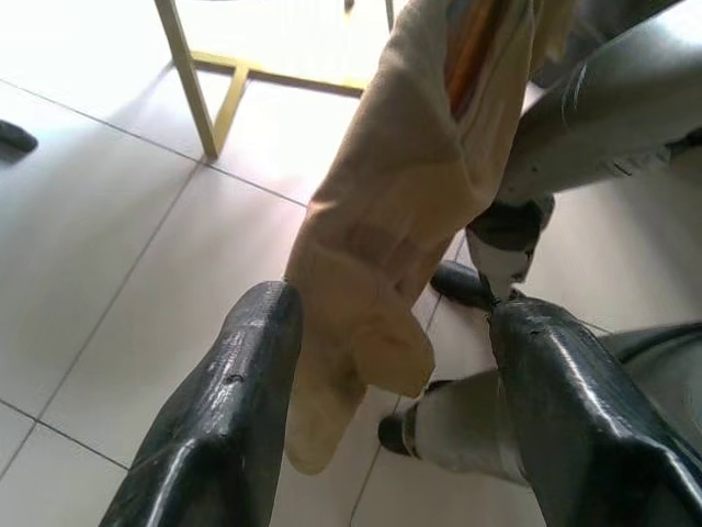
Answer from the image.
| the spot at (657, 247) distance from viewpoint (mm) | 894 |
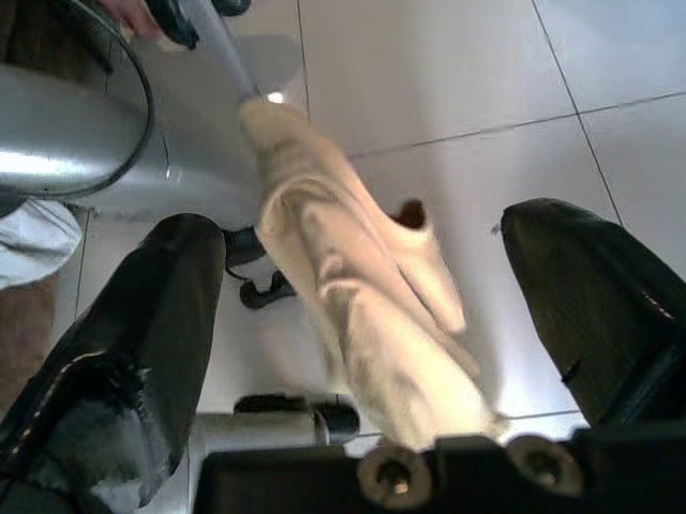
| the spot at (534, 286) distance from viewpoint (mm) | 93 |
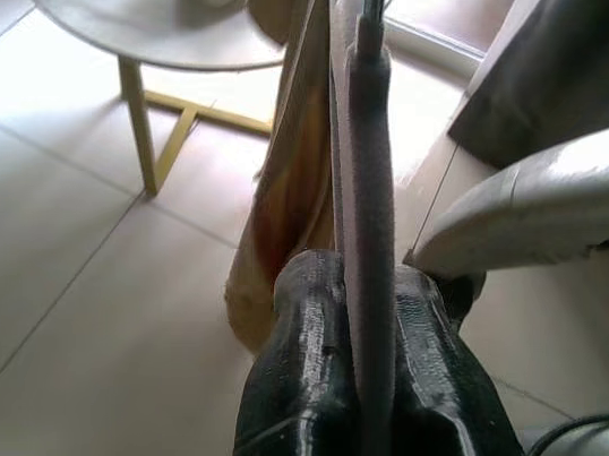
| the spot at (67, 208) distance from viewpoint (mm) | 912 |
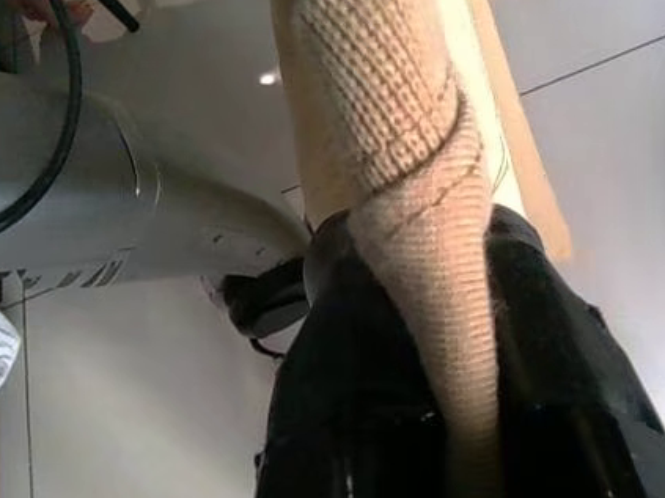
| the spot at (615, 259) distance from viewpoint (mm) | 688 |
